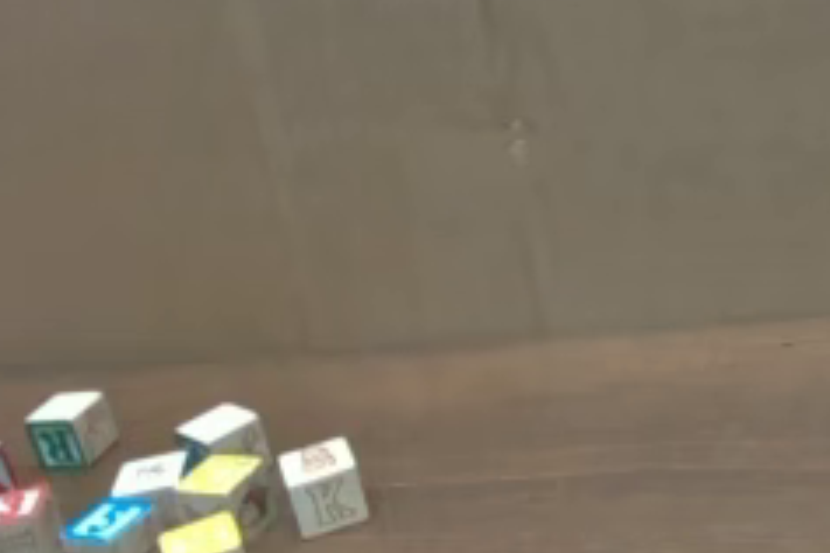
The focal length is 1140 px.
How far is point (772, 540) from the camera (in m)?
0.443
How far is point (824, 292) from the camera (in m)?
0.619
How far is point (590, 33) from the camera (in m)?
0.584
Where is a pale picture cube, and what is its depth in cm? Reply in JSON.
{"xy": [316, 467], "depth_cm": 49.4}
